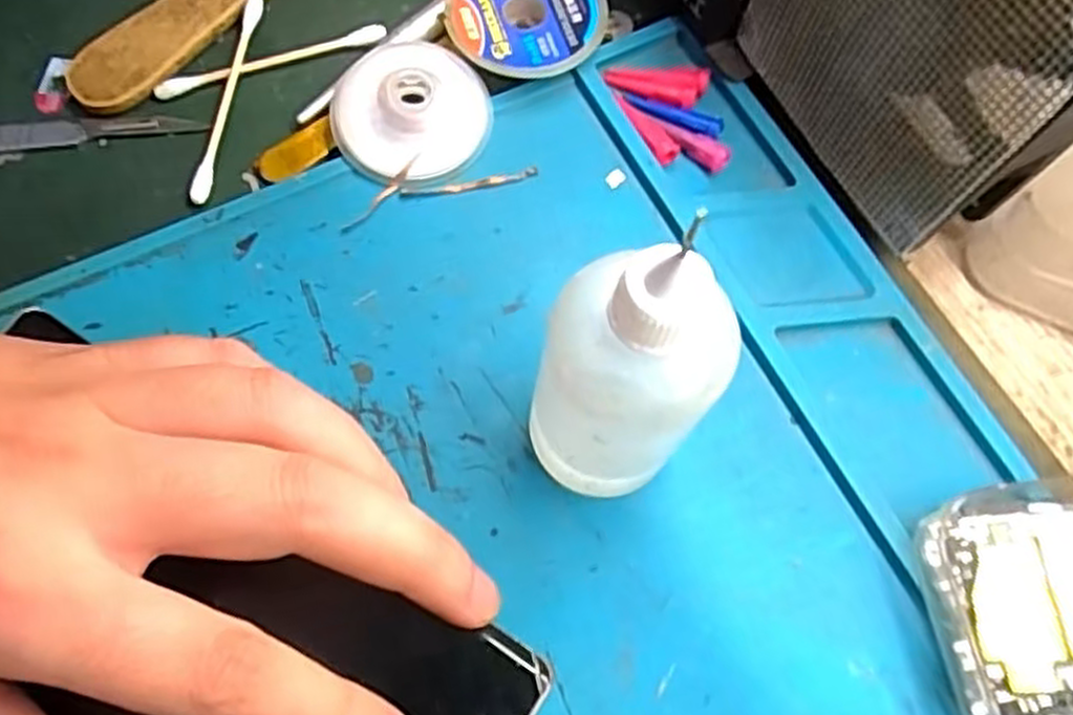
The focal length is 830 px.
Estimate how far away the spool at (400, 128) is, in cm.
23.4
